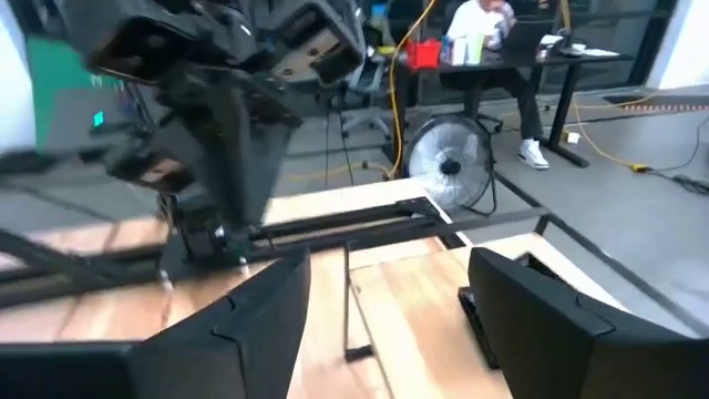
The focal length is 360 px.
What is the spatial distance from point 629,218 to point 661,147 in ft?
4.222

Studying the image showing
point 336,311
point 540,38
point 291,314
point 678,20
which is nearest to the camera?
point 291,314

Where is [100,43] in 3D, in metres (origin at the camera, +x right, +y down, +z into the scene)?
(-0.127, -0.075, 0.172)

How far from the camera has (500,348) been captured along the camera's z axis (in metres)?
0.088

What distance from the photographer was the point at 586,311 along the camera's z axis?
65 mm

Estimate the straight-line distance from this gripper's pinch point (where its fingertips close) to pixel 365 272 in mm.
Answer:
207

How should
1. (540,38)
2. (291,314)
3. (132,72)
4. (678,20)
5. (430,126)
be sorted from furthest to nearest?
(678,20), (540,38), (430,126), (132,72), (291,314)

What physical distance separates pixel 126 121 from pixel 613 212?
249.7 cm

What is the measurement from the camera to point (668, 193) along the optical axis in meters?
2.359

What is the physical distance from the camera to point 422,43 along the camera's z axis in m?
2.021

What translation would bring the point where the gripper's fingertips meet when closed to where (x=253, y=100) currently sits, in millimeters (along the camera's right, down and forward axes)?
(-72, -75, 94)

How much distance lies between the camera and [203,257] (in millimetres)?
518

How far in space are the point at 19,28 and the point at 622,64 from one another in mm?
5675

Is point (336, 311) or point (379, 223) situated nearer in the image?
point (336, 311)

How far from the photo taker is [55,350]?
0.113 feet

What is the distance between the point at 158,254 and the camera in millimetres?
528

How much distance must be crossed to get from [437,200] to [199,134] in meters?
1.876

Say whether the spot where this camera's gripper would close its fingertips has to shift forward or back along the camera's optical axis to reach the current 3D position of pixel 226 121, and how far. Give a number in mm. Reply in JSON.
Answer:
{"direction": "forward", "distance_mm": 91}

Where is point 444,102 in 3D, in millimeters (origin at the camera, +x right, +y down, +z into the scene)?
(780, -908, 3374)

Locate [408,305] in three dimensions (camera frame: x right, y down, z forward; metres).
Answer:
(0.036, 0.083, 0.279)

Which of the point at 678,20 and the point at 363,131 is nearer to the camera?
the point at 363,131

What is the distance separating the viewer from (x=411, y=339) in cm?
25.2

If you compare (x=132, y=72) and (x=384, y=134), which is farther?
(x=384, y=134)

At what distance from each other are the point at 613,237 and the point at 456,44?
4.541ft

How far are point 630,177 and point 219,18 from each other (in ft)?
10.109

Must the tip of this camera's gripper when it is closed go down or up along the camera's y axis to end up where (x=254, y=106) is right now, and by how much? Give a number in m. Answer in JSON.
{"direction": "up", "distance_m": 0.072}

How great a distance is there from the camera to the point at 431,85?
327.9 cm
